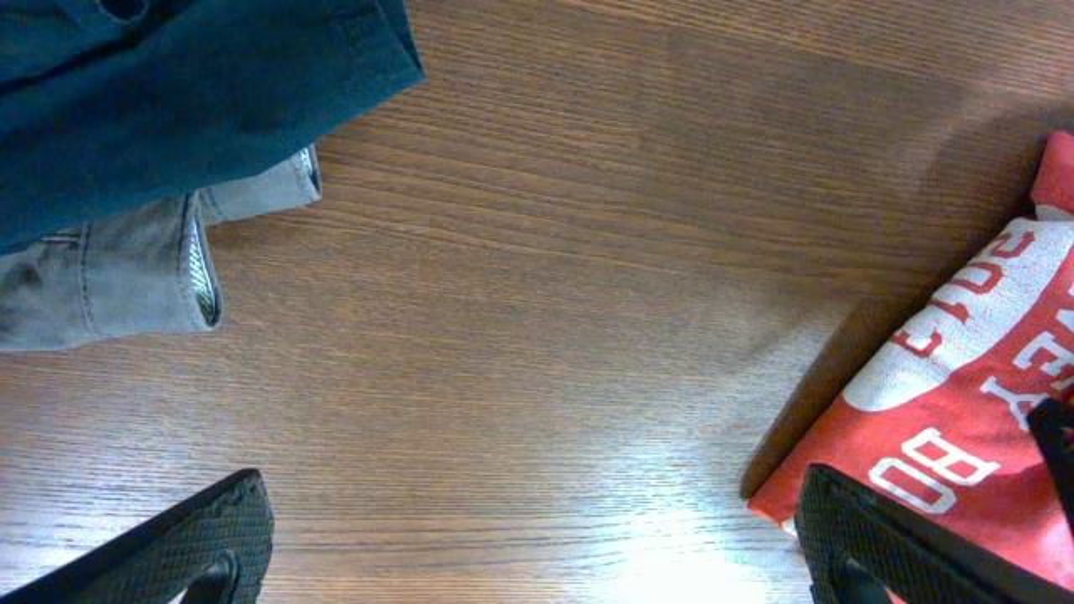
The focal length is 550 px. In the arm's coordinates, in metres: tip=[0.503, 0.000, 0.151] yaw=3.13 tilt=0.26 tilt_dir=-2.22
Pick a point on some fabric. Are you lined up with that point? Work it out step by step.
Fabric: at (923, 428)
Going straight down, the gripper lands at: (481, 292)
Offset right in the image ≈ 0.215 m
Offset up in the image ≈ -0.069 m
Image right, in the arm's axes = (cos(yaw), sin(yaw)) = (cos(3.13), sin(3.13)) = (-1.000, 0.012)
Image up, in the arm's axes = (-sin(yaw), cos(yaw)) = (-0.012, -1.000)
Move = offset right · image right + offset up · image up = 0.215 · (-1.000, 0.012) + (-0.069) · (-0.012, -1.000) = (-0.214, 0.072) m
Target = tip + move = (0.503, 0.000) + (-0.214, 0.072) = (0.289, 0.072) m
Distance to move = √((-0.214)² + 0.072²) = 0.226 m
Lined up (within 0.02 m)? 0.226 ≥ 0.02, so no
